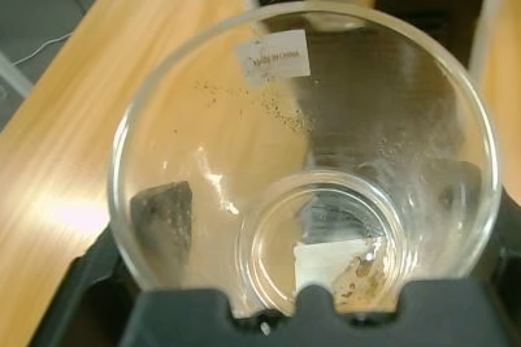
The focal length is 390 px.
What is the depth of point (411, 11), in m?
0.154
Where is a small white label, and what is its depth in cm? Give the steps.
Position in the image: (273, 57)
Edges: (240, 65), (307, 50)
Apparent size = sqrt((307 - 240)^2 + (65 - 50)^2) = 69 px
Real size ≈ 1.9 cm
Depth = focal length * real size / apparent size = 390 * 1.9 / 69 = 10.7 cm
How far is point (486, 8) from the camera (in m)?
0.149
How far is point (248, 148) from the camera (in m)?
0.127
